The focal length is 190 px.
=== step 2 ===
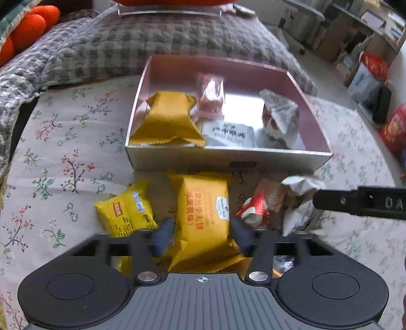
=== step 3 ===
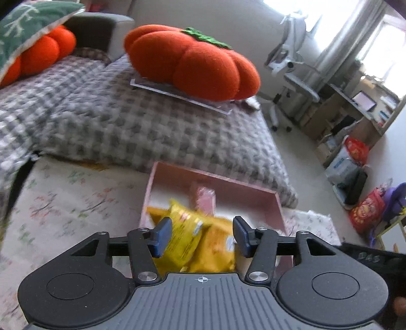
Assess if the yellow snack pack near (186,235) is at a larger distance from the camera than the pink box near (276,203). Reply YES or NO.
NO
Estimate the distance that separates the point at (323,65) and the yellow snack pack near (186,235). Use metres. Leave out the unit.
2.317
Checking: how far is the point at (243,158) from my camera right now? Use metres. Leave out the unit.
0.378
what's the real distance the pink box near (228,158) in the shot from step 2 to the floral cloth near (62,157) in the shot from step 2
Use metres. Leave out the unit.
0.212
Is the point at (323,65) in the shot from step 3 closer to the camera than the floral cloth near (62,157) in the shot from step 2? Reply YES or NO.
NO
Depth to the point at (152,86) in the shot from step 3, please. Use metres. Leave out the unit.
0.370
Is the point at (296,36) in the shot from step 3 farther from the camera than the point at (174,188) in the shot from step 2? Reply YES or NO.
YES
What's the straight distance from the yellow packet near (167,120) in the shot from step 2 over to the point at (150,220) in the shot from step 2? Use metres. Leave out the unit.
0.097
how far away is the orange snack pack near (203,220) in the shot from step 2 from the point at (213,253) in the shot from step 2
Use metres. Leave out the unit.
0.028
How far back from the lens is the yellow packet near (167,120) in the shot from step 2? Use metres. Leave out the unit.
0.179
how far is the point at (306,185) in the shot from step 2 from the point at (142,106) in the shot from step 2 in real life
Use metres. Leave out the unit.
0.219
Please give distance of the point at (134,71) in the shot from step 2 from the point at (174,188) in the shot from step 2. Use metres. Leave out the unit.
0.240
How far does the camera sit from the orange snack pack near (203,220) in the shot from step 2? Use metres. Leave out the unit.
0.151
